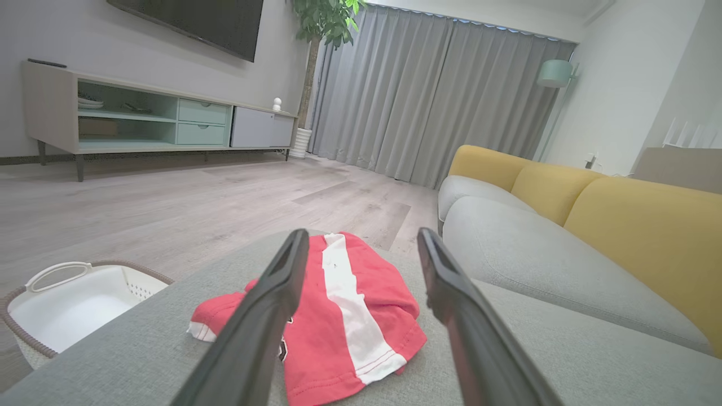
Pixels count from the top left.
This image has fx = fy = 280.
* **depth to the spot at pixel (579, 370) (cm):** 29.6
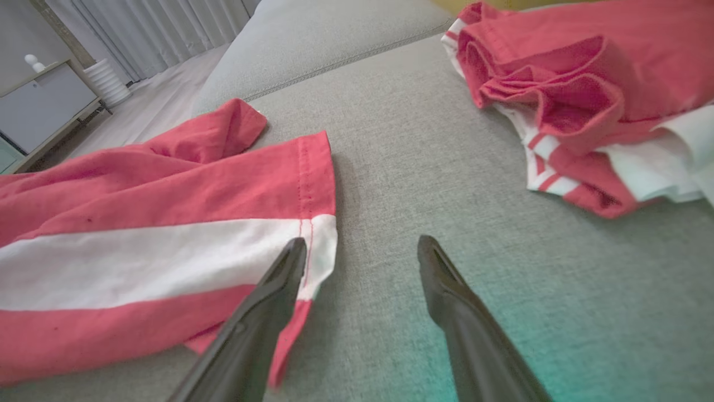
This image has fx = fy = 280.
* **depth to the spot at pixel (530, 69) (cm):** 12.6
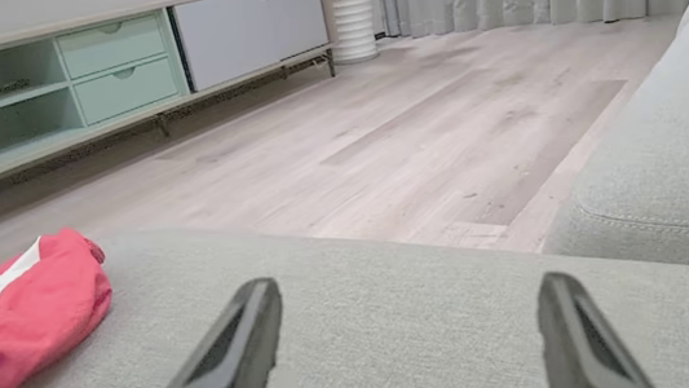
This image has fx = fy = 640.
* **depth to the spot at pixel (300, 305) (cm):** 38.9
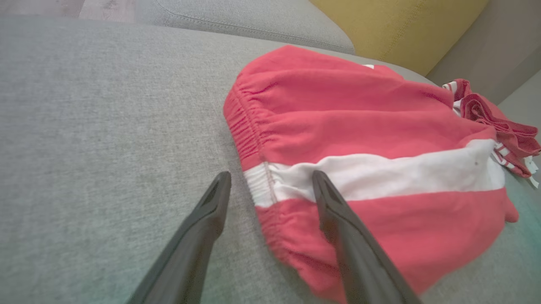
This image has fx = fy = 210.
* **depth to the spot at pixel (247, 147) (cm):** 11.1
